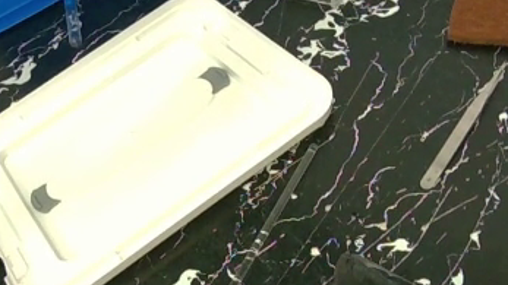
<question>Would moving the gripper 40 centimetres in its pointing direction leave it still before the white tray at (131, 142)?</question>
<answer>no</answer>
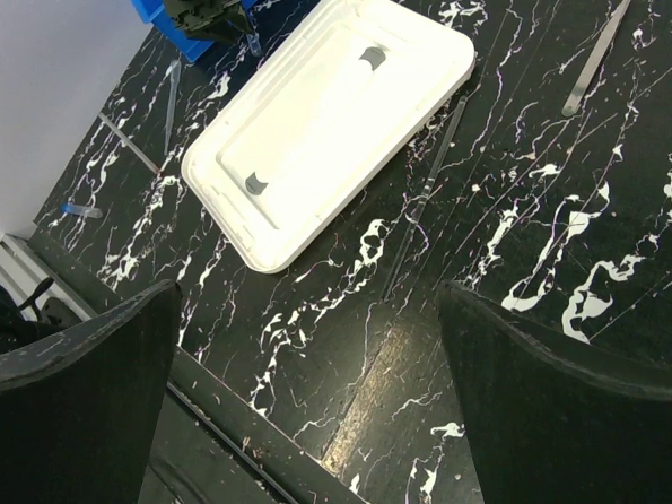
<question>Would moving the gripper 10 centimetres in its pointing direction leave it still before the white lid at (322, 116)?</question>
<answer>yes</answer>
